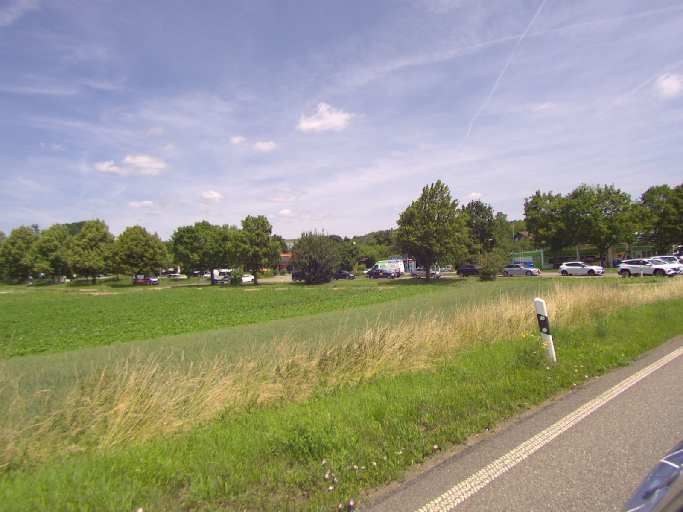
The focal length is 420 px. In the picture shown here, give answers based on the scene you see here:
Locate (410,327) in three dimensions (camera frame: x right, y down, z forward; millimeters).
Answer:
(2520, 2529, 15561)

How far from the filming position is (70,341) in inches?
664

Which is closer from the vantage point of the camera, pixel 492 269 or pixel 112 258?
pixel 492 269

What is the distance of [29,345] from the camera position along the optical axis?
16.2m

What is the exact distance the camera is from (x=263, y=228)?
186ft

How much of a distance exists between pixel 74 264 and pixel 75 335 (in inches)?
2517

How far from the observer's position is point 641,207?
57056 millimetres

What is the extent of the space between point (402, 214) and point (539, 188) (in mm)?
30183

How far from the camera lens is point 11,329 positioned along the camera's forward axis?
21.4 metres

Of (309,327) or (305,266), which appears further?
(305,266)

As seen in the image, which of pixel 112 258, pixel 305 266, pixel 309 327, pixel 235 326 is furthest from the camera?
pixel 112 258

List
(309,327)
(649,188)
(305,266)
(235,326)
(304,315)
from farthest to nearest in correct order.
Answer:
(649,188) > (305,266) > (304,315) > (235,326) > (309,327)

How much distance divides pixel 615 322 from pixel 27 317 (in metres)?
31.2

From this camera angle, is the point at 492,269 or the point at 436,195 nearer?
the point at 492,269

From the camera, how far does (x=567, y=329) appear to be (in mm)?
7784

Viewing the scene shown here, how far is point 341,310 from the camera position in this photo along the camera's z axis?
81.9 ft

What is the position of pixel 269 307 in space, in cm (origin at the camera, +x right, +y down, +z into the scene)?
(-511, 351, 2988)

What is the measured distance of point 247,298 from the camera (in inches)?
1468

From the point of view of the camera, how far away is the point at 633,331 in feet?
28.0

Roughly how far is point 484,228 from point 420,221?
26.6 metres

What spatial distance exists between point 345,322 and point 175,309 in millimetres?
16527

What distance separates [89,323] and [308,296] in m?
16.3

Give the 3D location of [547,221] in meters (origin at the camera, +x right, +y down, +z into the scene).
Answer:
(30.77, -4.93, 63.91)
